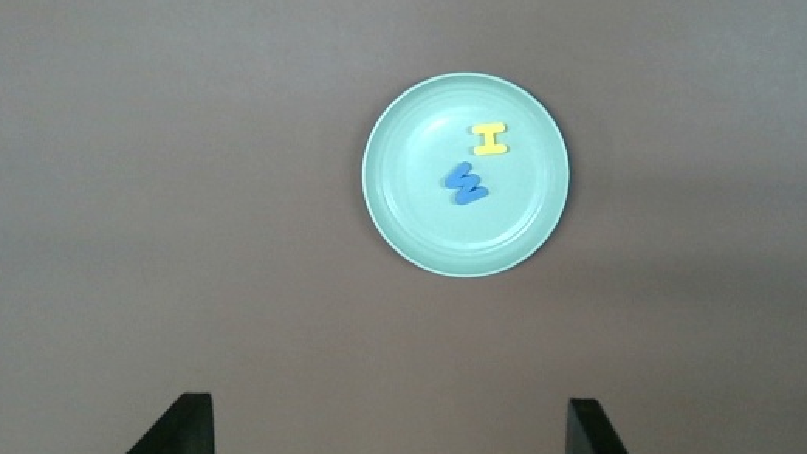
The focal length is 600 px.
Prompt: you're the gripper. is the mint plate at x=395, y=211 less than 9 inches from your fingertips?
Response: no

